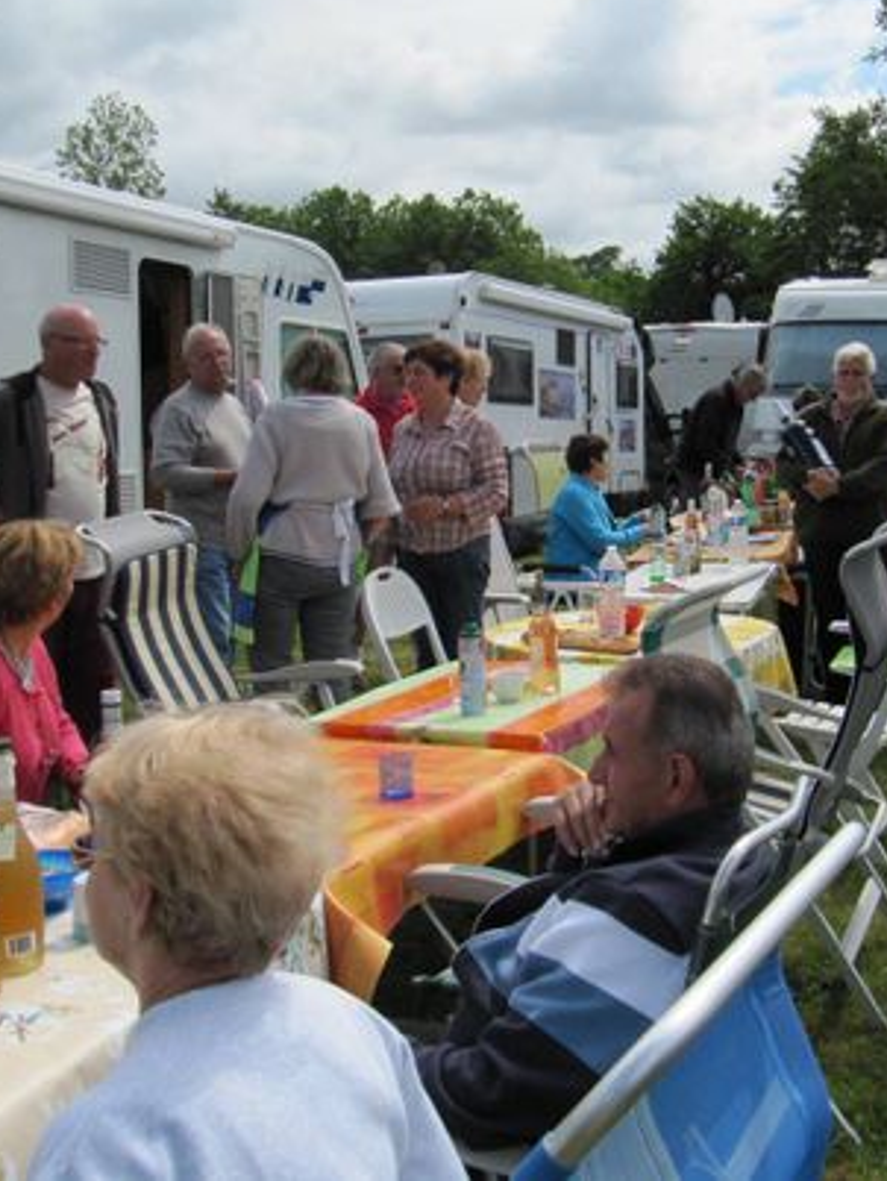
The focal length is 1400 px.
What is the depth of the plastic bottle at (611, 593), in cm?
490.6
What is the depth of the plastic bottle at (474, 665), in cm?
376.0
